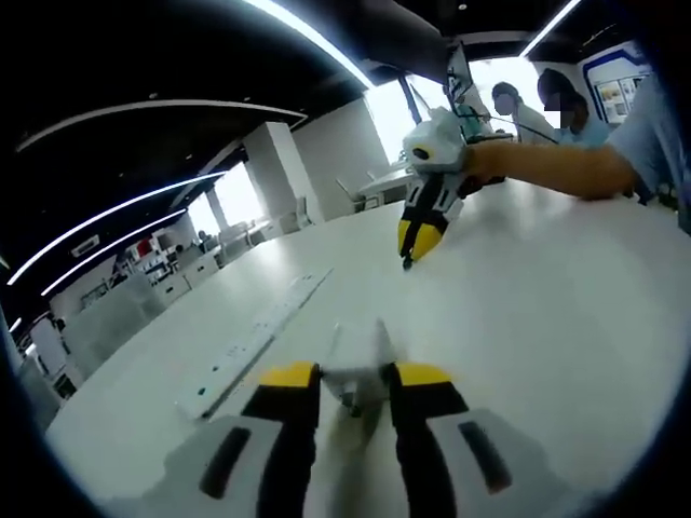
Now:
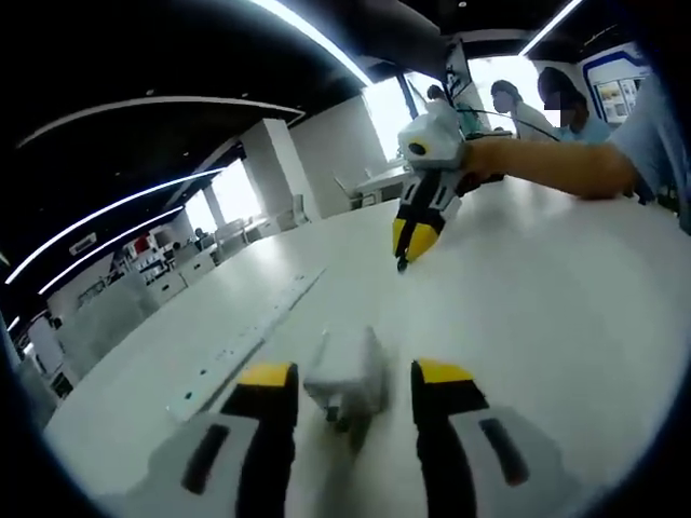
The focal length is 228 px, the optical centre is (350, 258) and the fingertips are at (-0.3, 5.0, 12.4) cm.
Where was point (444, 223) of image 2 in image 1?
[447, 224]
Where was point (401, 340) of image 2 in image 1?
[407, 333]
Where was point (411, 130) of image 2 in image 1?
[416, 135]
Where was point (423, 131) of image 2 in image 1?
[427, 137]
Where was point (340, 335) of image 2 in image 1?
[351, 329]
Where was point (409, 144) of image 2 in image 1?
[413, 148]
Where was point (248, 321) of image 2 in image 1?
[258, 319]
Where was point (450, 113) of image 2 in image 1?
[453, 120]
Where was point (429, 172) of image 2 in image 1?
[432, 175]
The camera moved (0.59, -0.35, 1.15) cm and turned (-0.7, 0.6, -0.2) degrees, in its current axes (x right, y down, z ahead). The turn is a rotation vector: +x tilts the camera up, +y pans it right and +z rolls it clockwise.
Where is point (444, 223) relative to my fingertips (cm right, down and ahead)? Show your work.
Match in image 1: (447, 224)
Lens distortion: small
Without the rotation = (447, 224) rotated by (0.7, -0.6, 0.2) degrees = (444, 222)
Parallax in y = 222 − 223 = -1 px, too small to triangulate
Estimated depth ≈ 25.2 cm
Right of the camera ≈ 11.2 cm
Down from the camera ≈ -4.1 cm
From the fingertips = (right, down, depth) − fingertips = (11.2, -4.1, 25.2) − (-0.3, 5.0, 12.4) = (11.5, -9.1, 12.8) cm
Would closing now pinch that exact spot? no
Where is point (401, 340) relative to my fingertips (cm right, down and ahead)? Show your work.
Match in image 1: (407, 333)
Lens distortion: small
Without the rotation = (407, 333) rotated by (0.7, -0.6, 0.2) degrees = (404, 330)
Parallax in y = 330 − 340 = -10 px
Pixels from centre = 330 − 258 = 72 px
Depth = (focal length × move down − pixels from centre × move ahead) / parallax = (228 × (-0.35) − 72 × 1.15) / (-10) = (-79.8 − 82.8) / (-10) = -162.6 / (-10) = 16.3 cm
Right of the camera ≈ 3.9 cm
Down from the camera ≈ 6.3 cm
From the fingertips = (right, down, depth) − fingertips = (3.9, 6.3, 16.3) − (-0.3, 5.0, 12.4) = (4.2, 1.3, 3.9) cm
Would closing now pinch that exact spot? no
